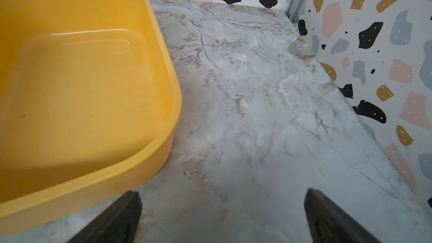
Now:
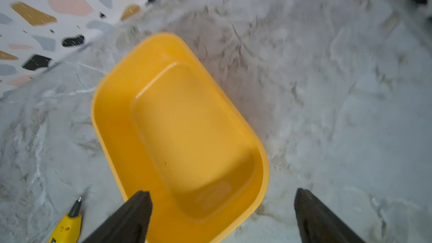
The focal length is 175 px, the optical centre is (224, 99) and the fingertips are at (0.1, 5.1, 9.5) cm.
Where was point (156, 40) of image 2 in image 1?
out of view
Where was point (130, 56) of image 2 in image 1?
out of view
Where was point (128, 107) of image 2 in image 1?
[30, 38]
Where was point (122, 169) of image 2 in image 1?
out of view
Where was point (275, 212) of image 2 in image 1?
out of view
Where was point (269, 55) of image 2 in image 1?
[225, 66]
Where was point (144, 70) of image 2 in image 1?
[84, 11]
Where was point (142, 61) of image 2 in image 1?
out of view
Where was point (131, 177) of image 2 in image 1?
out of view
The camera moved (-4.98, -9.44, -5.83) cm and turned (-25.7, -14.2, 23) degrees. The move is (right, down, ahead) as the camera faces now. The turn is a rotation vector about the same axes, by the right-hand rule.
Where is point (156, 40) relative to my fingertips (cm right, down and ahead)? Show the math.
Same point in image 1: out of view, so can't triangulate
Depth by eye ~ 25.1 cm
Right of the camera ~ -9.7 cm
Down from the camera ~ -7.9 cm
From the fingertips = (right, down, depth) - fingertips = (-9.7, -7.9, 25.1) - (0.1, 5.1, 9.5) = (-9.8, -13.0, 15.6) cm
Between the fingers? no
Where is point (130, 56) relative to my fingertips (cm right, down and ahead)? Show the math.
Same point in image 1: out of view, so can't triangulate
Depth by eye ~ 25.3 cm
Right of the camera ~ -13.6 cm
Down from the camera ~ -5.8 cm
From the fingertips = (right, down, depth) - fingertips = (-13.6, -5.8, 25.3) - (0.1, 5.1, 9.5) = (-13.7, -10.9, 15.8) cm
Between the fingers? no
